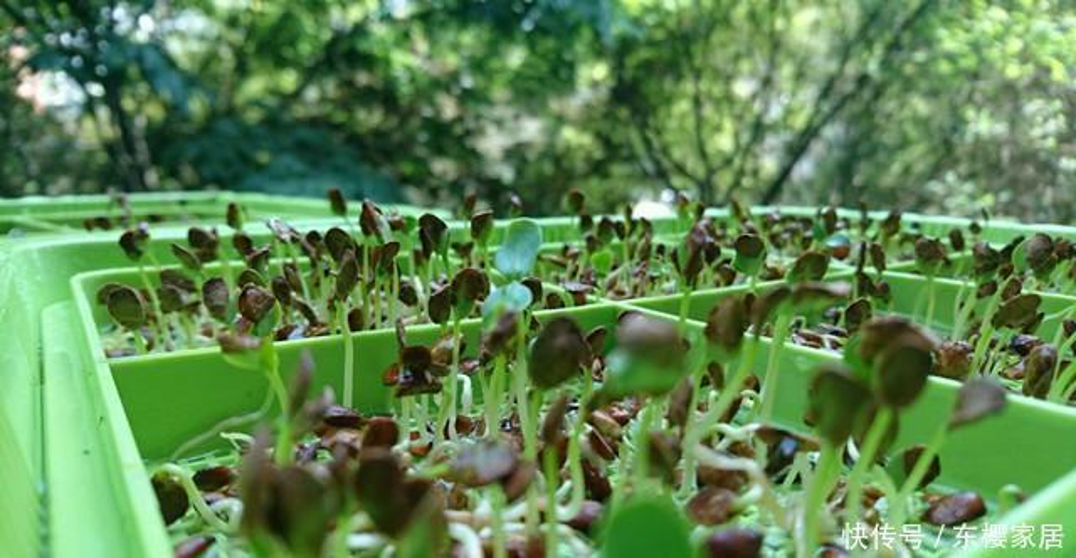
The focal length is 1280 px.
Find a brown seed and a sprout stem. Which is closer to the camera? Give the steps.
Brown seed: pixel (955, 510), depth ≈ 16.4 cm
Sprout stem: pixel (866, 463), depth ≈ 14.2 cm
Depths: 14.2 < 16.4
Closer: sprout stem
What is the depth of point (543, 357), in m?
0.145
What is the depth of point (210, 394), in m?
0.203
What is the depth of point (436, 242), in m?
0.221
